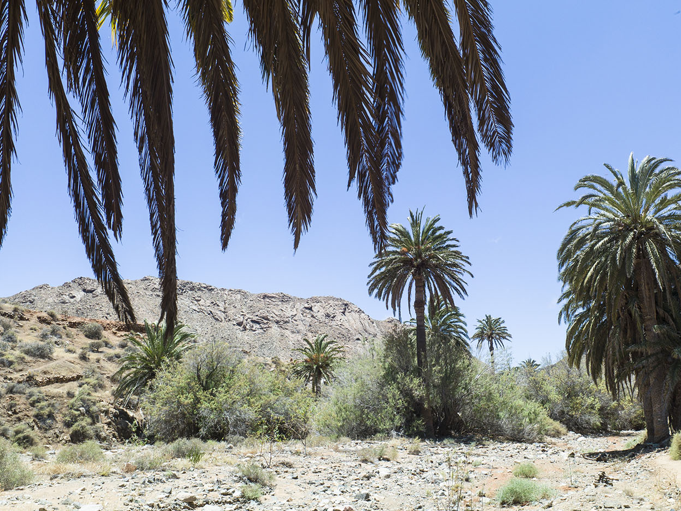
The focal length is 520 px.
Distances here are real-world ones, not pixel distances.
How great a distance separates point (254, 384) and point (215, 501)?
1363 cm

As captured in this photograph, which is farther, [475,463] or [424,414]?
[424,414]

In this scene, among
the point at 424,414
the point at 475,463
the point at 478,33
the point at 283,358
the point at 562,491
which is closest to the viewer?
the point at 478,33

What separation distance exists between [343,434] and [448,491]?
54.8 ft

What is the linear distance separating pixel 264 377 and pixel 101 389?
16.9 meters

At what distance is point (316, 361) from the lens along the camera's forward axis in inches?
1779

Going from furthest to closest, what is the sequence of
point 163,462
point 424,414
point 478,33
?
point 424,414
point 163,462
point 478,33

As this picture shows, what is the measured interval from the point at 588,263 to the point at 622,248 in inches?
58.6

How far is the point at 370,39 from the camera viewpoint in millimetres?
3224

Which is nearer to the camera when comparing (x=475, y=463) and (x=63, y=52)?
(x=63, y=52)

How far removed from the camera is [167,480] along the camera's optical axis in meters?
12.0

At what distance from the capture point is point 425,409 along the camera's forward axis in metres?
28.4

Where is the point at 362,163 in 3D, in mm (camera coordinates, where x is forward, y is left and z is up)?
(3518, -160, 620)

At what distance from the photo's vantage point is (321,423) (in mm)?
27764

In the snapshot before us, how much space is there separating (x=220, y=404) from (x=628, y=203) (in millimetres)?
18920

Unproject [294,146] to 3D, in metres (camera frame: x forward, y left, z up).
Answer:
(3.62, 0.30, 0.74)

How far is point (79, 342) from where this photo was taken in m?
45.6

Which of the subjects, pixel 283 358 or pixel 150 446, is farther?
pixel 283 358

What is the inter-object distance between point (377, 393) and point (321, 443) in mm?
6978

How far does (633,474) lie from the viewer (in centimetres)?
1295

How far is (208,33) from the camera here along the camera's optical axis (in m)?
3.24

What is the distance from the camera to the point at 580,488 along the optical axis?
11189mm

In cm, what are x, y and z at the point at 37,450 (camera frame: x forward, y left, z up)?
(1985, 1045, -681)
